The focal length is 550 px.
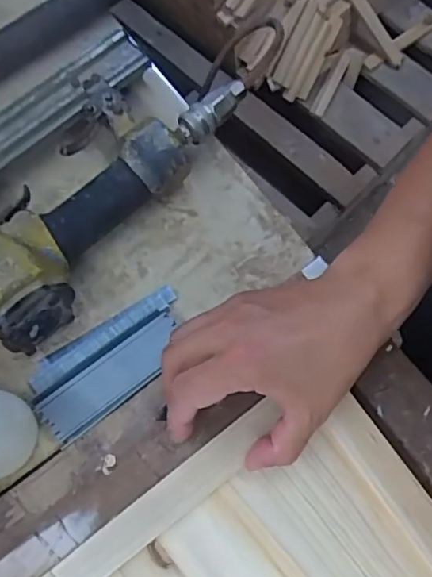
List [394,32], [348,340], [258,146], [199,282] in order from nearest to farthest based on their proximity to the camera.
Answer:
[348,340]
[199,282]
[258,146]
[394,32]

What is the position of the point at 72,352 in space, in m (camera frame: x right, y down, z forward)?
(-0.107, 0.050, 0.418)

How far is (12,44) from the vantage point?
0.488 m

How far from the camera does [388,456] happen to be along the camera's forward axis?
0.357 meters

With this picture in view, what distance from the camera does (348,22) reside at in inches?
46.46

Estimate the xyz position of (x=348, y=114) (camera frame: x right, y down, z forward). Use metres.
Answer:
(0.270, -0.345, 1.163)

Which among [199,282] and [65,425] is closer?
[65,425]

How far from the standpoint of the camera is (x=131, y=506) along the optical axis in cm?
35.5

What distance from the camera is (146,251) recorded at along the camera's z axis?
0.448m

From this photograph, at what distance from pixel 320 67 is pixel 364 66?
0.105 metres

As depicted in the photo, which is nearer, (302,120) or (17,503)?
(17,503)

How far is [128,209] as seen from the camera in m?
0.432

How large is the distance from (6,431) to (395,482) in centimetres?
26.0

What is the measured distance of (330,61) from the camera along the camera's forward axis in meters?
1.186

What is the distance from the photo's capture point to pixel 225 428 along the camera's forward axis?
367mm

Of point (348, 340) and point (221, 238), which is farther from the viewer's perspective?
point (221, 238)

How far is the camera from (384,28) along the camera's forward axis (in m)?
1.233

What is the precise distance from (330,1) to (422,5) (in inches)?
10.28

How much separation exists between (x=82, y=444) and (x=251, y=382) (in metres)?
0.149

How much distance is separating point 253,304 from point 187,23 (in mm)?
1017

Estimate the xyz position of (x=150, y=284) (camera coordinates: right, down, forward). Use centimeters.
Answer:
(-5.1, -0.1, 43.9)

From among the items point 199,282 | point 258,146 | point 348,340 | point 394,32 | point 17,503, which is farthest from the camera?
point 394,32

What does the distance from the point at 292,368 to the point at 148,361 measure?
0.129 metres
